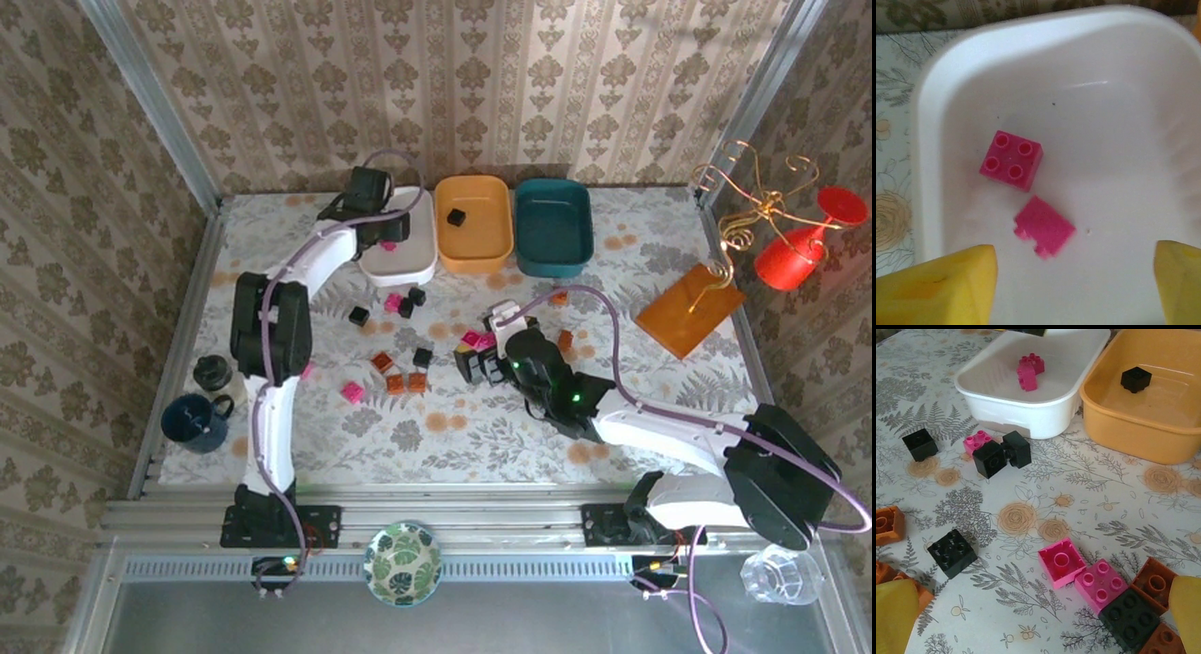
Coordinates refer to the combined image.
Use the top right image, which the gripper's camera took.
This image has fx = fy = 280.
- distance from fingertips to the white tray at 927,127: 108mm
